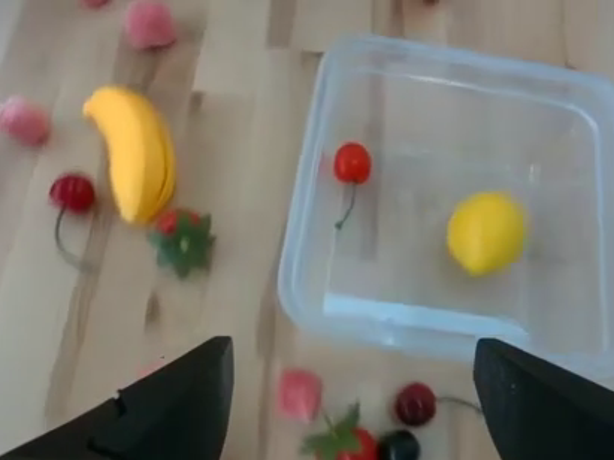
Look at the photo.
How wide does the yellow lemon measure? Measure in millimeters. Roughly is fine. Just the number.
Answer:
42
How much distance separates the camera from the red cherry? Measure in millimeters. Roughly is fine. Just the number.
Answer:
290
